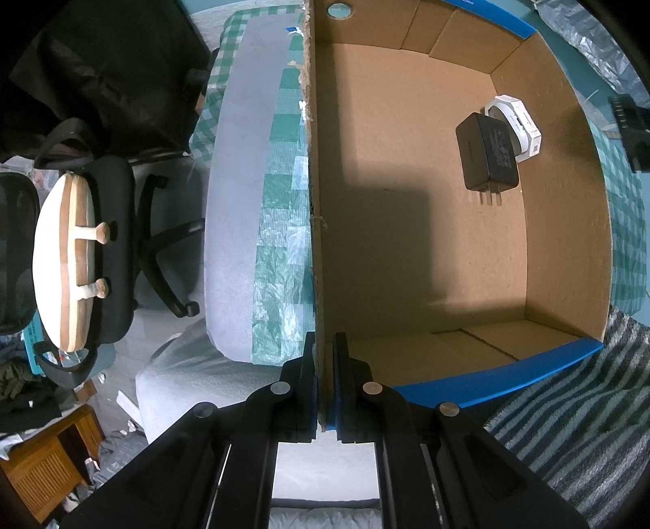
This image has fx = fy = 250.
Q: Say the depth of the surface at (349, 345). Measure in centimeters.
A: Approx. 18.0 centimetres.
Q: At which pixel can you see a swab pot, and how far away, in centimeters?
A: I can't tell, because I don't see any swab pot.
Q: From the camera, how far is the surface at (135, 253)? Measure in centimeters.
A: Approx. 48.7 centimetres.
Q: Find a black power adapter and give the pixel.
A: (485, 152)
